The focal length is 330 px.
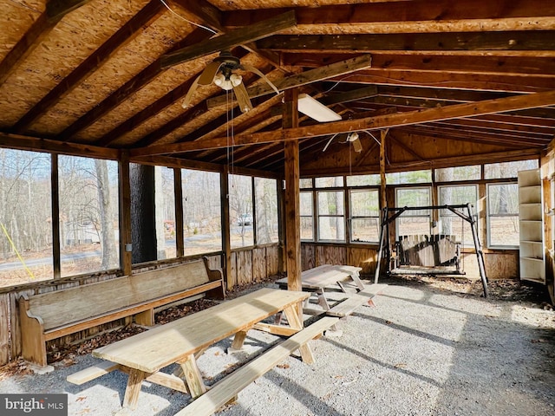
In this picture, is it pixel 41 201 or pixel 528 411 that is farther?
pixel 41 201

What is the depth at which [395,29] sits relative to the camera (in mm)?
2824

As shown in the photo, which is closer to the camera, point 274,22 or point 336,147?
point 274,22

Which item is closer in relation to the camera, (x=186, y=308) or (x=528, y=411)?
(x=528, y=411)

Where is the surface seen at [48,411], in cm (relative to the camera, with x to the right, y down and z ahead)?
(-210, 186, 303)

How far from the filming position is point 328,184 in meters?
9.12

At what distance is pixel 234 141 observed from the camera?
4.36m

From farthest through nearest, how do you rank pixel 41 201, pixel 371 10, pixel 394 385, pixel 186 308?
pixel 186 308 > pixel 41 201 > pixel 394 385 > pixel 371 10

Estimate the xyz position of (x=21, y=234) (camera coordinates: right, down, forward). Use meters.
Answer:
(-3.29, 0.34, 4.25)

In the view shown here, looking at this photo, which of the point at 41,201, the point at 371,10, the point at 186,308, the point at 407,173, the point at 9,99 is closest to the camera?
the point at 371,10

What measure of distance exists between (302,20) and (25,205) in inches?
161

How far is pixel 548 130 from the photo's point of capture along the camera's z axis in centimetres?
535

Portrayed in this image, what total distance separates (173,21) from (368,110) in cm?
497

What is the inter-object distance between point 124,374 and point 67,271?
1.99 metres

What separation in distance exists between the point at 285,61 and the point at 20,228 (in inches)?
158

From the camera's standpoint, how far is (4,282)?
13.4 ft

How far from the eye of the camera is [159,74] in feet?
12.1

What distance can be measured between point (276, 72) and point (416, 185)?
16.0 feet

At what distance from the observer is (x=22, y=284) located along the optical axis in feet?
13.8

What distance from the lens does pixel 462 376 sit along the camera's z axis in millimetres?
3273

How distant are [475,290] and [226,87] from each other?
607 cm

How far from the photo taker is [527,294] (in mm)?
5961

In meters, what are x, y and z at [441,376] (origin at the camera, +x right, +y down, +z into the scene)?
(1.63, 1.67, 3.28)
